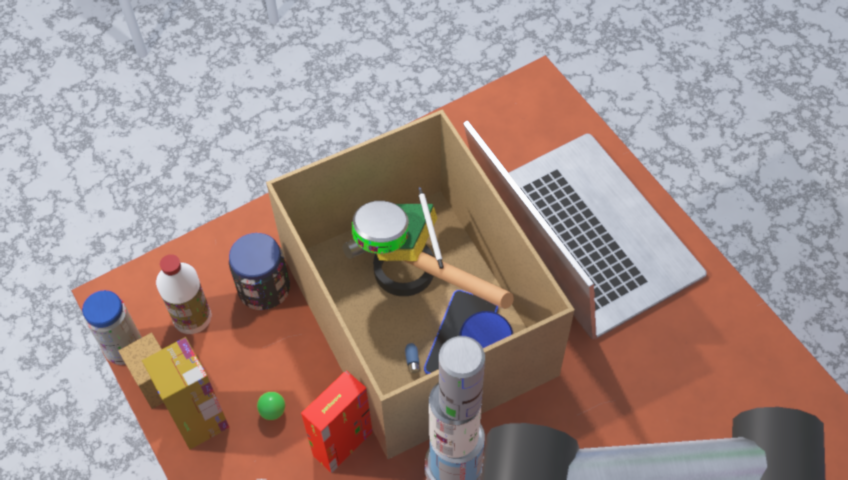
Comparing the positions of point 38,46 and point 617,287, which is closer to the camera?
point 617,287

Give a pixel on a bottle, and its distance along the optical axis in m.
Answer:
(183, 295), 1.664 m

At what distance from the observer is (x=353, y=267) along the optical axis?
182.4 cm

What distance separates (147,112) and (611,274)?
5.307 ft

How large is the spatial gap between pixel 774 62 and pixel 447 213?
5.045 ft

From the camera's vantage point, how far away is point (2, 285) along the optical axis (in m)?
2.682

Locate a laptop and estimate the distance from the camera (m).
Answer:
(592, 231), 1.843 m

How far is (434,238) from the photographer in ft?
5.467

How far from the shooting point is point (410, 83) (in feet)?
9.841

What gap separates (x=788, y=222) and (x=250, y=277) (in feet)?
5.203

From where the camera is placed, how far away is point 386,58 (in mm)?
3047

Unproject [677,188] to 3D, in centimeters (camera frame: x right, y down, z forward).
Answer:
(64.9, -13.2, 280.7)

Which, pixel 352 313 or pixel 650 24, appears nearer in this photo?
pixel 352 313

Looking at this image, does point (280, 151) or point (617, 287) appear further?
point (280, 151)

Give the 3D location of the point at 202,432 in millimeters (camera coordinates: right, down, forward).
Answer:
(-332, 288, 1642)

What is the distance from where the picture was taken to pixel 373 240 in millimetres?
1644

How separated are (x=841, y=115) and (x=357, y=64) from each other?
1.312 metres

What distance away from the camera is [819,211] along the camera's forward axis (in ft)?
9.070

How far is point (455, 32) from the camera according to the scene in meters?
3.094
